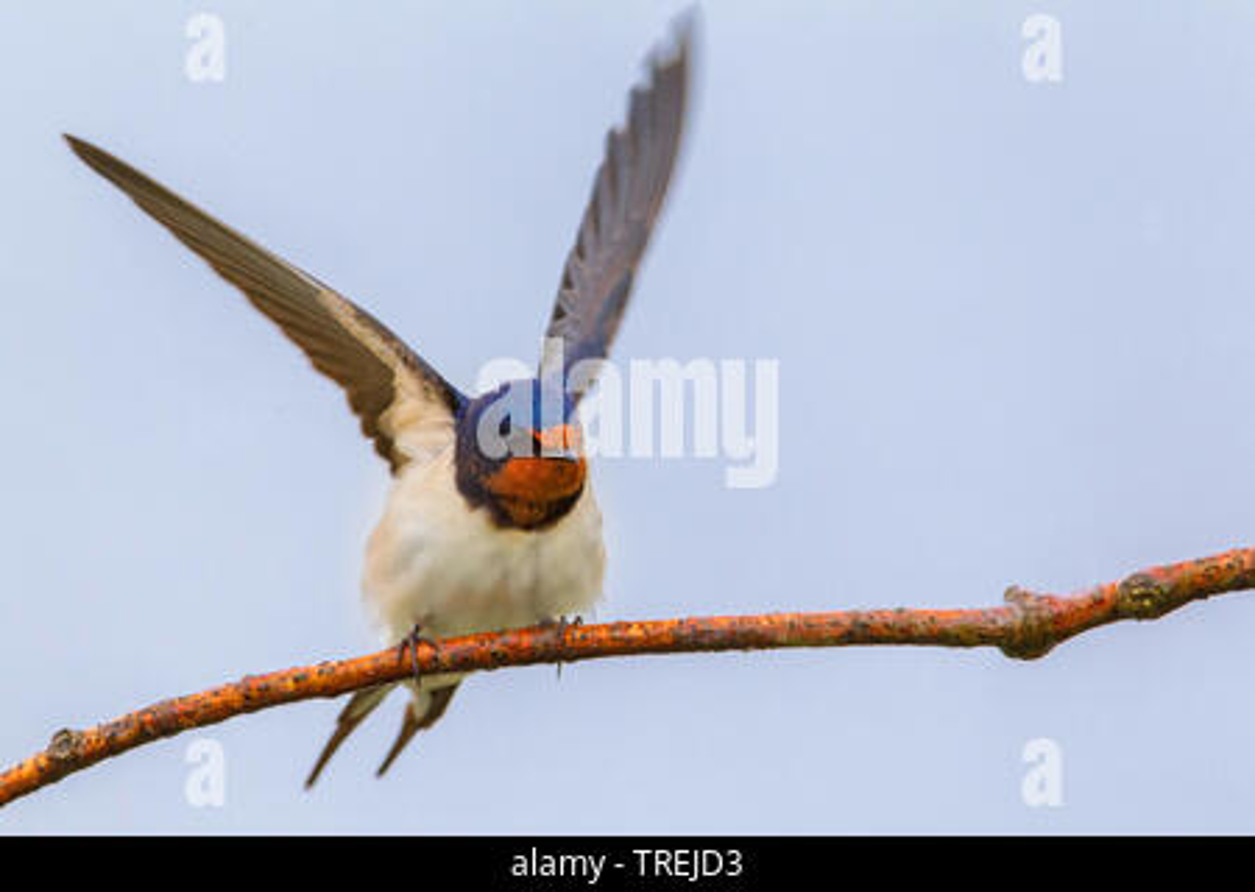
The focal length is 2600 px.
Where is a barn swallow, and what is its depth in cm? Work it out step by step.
Location: (453, 444)
Opposite edges: (380, 773), (687, 20)
Span in the image = sqrt((687 - 380)^2 + (773 - 20)^2) = 813 px
Real span: about 18.5 cm
Depth = focal length * real span / span in the image = 2600 * 18.5 / 813 = 59.2 cm
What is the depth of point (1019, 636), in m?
0.436
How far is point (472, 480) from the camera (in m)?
0.587
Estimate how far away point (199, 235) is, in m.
0.567
